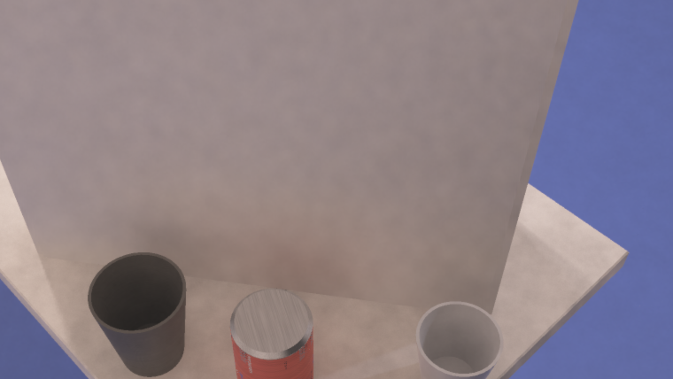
- What's the depth of pixel column 92, row 201 in this frame?
- Looks like 87.5 centimeters.
- Answer this for the image: the can @ column 273, row 350 closer to the camera than the cup @ column 142, row 305?
- yes
- Compared with pixel column 440, row 65, is pixel column 145, row 255 closer to the camera?
- no
- Estimate how far from the lens pixel column 492, row 72 is.
- Looks like 67.7 centimeters.
- Pixel column 549, row 119 or pixel column 267, row 216: which one is nearer the camera?
- Pixel column 267, row 216 is closer to the camera.
- For this image, determine the depth of pixel column 97, row 145.
- Approximately 80.9 centimeters.
